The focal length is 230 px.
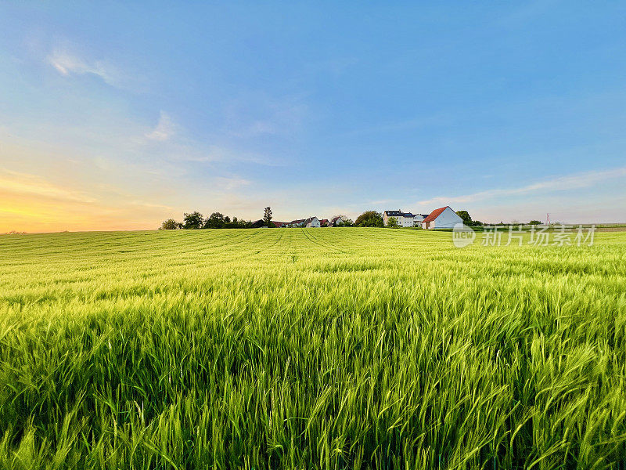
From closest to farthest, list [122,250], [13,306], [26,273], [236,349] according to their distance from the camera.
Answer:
[236,349] → [13,306] → [26,273] → [122,250]

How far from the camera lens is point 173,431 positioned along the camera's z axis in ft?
2.46

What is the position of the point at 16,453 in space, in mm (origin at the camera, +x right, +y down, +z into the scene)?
(-863, 635, 680)

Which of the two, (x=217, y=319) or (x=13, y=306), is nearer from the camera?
(x=217, y=319)

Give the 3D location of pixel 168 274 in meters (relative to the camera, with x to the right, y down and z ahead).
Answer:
(-2.94, 0.81, 4.75)

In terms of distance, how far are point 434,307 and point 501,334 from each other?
412mm

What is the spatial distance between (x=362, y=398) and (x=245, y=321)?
0.96 meters

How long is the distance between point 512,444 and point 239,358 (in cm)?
114

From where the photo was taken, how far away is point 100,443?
2.33 feet

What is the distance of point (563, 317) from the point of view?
1.57 meters

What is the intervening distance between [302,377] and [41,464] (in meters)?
0.83

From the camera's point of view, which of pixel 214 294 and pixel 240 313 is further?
pixel 214 294

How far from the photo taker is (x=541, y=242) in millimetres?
13055

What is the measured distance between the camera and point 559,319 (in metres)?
1.58

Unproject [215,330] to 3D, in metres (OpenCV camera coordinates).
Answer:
(-0.62, 0.60, 1.47)

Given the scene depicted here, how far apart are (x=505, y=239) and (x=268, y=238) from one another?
31.6m

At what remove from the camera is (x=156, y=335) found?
1.45m

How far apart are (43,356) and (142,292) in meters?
2.00

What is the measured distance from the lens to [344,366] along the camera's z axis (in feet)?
3.62

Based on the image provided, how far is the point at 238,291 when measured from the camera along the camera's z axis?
100 inches

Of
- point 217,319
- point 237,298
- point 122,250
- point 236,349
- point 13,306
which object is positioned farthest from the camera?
point 122,250

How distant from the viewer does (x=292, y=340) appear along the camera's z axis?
1311mm
